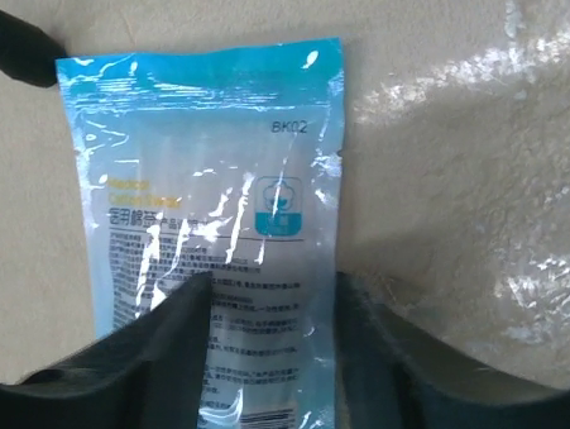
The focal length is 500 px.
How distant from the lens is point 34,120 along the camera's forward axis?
17.8 cm

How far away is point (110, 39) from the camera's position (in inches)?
6.41

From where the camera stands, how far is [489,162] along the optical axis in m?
0.134

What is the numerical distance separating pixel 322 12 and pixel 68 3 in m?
0.088

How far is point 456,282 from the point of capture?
0.142m

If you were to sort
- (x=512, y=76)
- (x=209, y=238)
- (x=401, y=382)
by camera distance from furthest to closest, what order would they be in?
(x=209, y=238) > (x=512, y=76) > (x=401, y=382)

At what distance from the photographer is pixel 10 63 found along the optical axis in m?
0.155

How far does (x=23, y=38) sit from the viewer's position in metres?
0.151

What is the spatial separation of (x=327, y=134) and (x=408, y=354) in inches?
2.89

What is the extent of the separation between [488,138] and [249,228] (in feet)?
0.230

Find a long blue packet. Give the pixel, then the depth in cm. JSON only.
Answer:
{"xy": [205, 205], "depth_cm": 15.0}

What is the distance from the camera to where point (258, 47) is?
0.136m

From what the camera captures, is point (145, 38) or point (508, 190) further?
point (145, 38)

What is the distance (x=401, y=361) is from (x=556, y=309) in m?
0.077

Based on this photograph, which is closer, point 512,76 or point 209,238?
point 512,76

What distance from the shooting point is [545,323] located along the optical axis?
0.446ft

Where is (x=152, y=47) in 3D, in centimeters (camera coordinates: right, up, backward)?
(-4.2, 5.3, -15.8)

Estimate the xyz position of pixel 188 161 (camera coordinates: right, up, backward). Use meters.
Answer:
(-0.029, 0.016, -0.149)
